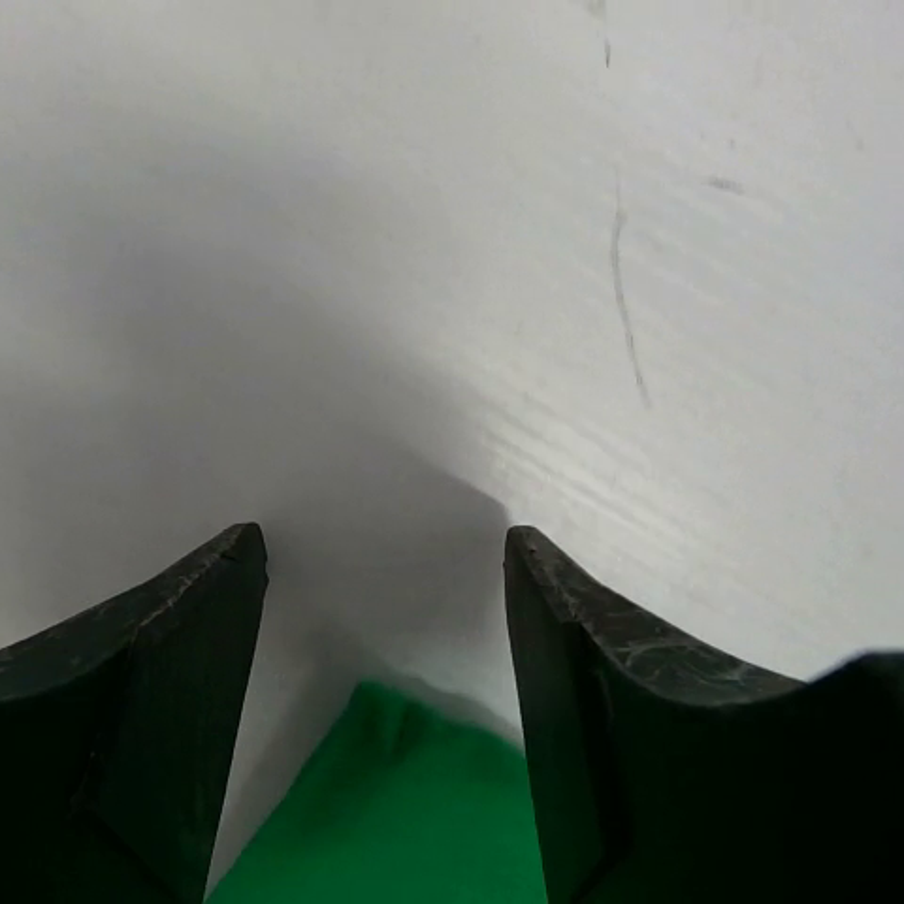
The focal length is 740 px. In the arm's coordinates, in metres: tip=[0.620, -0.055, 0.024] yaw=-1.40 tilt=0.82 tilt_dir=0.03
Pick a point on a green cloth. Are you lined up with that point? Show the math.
Green cloth: pixel (407, 810)
Spot straight below the gripper: (378, 537)
Error right in the picture: about 0.007 m
Error up in the picture: about -0.061 m
Picture right, in the arm's axes = (cos(yaw), sin(yaw)) = (cos(-1.40), sin(-1.40)) = (0.170, -0.985)
Picture up, in the arm's axes = (-sin(yaw), cos(yaw)) = (0.985, 0.170)
Move = error right * picture right + error up * picture up = 0.007 * (0.170, -0.985) + (-0.061) * (0.985, 0.170) = (-0.059, -0.017) m
Goal = tip + move = (0.620, -0.055) + (-0.059, -0.017) = (0.561, -0.072) m
Distance to move = sqrt((-0.059)^2 + (-0.017)^2) = 0.061 m
Lined up (within 0.02 m)? 0.061 >= 0.02, so no
